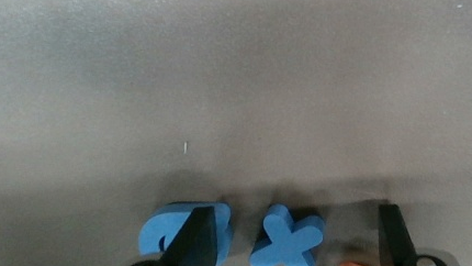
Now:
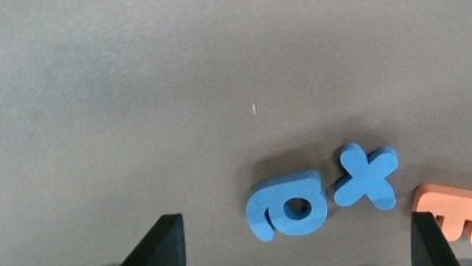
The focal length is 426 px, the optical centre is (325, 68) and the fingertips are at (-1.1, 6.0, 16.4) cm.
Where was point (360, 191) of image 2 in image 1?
[278, 259]
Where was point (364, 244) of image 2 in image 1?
out of view
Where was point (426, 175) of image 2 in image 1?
[350, 254]
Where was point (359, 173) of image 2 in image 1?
[280, 240]
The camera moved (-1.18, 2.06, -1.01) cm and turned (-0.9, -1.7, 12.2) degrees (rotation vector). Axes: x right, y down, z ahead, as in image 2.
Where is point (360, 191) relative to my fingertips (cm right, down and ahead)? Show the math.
Match in image 1: (278, 259)
Lens distortion: small
Corrected for the turn = (278, 259) rotated by (0.9, 1.7, -12.2) degrees = (331, 255)
Disparity in y = 255 - 191 = 64 px
Pixels from centre = 255 - 68 = 187 px
Depth = (focal length × move down - pixels from centre × move ahead) / disparity = (426 × 2.06 - 187 × (-1.01)) / 64 = (877.56 - (-188.87)) / 64 = 1066.43 / 64 = 16.7 cm
Right of the camera = (x - centre x) × depth / focal length = (360 - 325) × 16.7 / 426 = 1.4 cm
Down from the camera = (y - centre y) × depth / focal length = (191 - 68) × 16.7 / 426 = 4.8 cm
Offset = (right, down, depth) - fingertips = (1.4, 4.8, 16.7) - (-1.1, 6.0, 16.4) = (2.5, -1.2, 0.3) cm
Is that point where the fingertips would close? maybe
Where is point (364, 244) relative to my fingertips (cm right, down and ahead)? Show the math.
Match in image 1: out of view, so can't triangulate
Depth ≈ 17.9 cm
Right of the camera = (x - centre x) × depth / focal length = (364 - 325) × 17.9 / 426 = 1.6 cm
Down from the camera = (y - centre y) × depth / focal length = (244 - 68) × 17.9 / 426 = 7.4 cm
Offset = (right, down, depth) - fingertips = (1.6, 7.4, 17.9) - (-1.1, 6.0, 16.4) = (2.7, 1.4, 1.5) cm
Is that point where the fingertips would close? maybe
